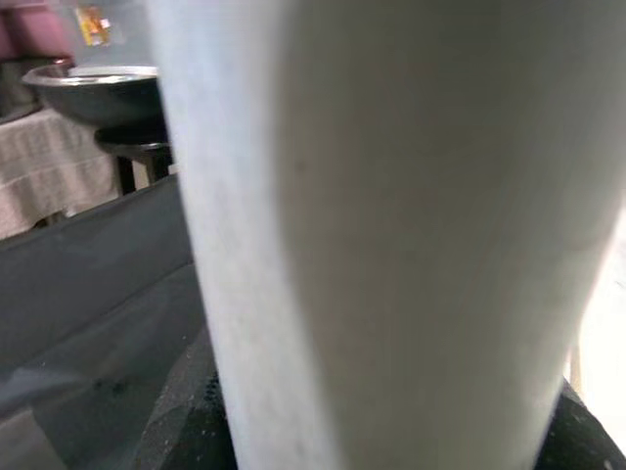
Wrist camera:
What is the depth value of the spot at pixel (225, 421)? 0.066 meters
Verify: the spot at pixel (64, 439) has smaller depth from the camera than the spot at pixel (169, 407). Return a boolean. False
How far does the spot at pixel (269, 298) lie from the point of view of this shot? 0.056 meters
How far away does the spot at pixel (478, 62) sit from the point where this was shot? 0.043 meters
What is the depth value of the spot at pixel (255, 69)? 0.046 meters
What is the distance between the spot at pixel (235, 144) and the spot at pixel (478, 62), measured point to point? 0.030 meters
